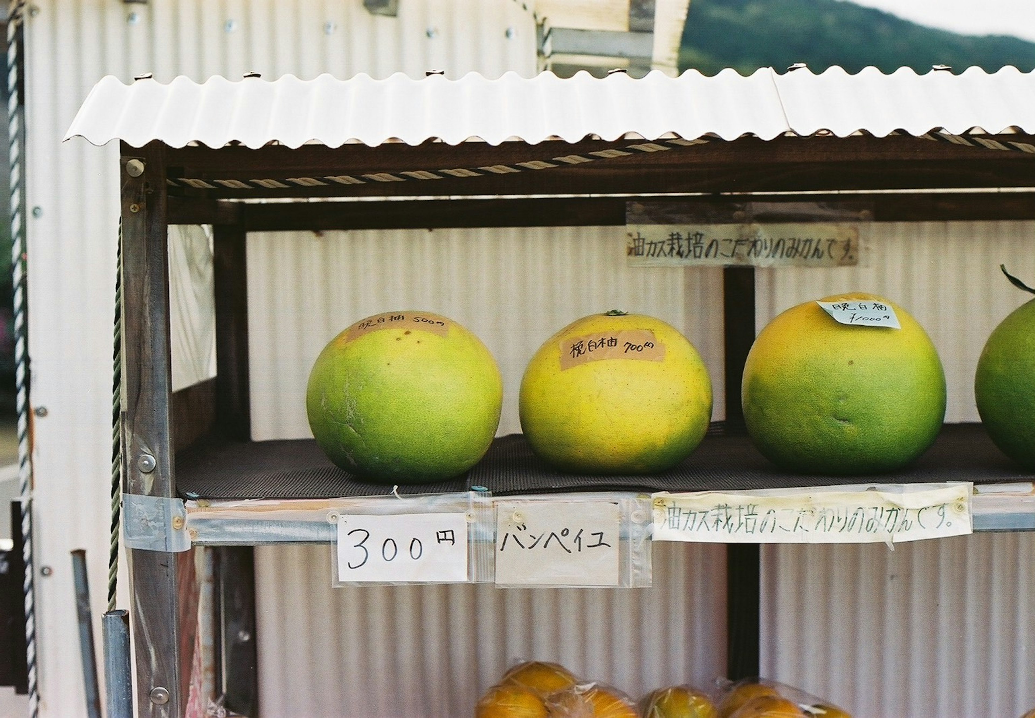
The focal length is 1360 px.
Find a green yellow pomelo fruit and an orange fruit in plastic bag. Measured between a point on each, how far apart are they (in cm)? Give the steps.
Green yellow pomelo fruit: pixel (842, 392), depth ≈ 113.8 cm
Orange fruit in plastic bag: pixel (540, 677), depth ≈ 139.7 cm
Offset in the image plane ≈ 38.8 cm
Depth offset = 139.7 - 113.8 = 25.9 cm
Distance = √(offset in the image plane² + depth offset²) = √(38.8² + 25.9²) = 46.7 cm
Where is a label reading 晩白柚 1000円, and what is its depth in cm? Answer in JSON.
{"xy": [862, 313], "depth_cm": 116.8}
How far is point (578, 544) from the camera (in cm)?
110.6
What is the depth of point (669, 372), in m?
1.16
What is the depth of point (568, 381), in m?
1.16
